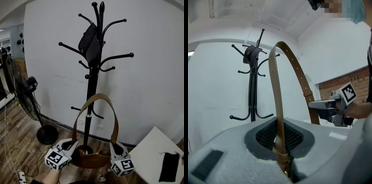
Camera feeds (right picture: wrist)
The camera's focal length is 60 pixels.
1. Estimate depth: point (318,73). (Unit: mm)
around 1107 millimeters
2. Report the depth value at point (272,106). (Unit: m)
around 0.796 meters
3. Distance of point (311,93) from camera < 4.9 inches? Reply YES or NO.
NO
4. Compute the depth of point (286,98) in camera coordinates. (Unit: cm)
around 93.9 centimeters
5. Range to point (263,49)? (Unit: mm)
around 899 millimeters
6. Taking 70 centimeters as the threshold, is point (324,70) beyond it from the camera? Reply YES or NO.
YES
